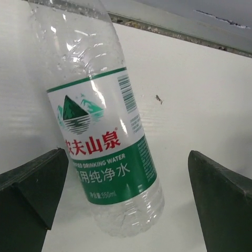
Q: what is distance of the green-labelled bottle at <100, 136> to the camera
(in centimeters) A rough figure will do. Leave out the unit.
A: 16
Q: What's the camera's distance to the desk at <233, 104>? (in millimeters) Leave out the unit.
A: 321
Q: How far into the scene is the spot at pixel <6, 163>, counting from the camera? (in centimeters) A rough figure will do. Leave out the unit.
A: 18
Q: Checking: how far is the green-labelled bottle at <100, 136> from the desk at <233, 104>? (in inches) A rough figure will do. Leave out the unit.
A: 10
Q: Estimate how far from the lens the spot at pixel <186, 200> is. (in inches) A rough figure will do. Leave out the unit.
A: 11
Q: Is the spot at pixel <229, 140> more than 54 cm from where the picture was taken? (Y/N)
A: N
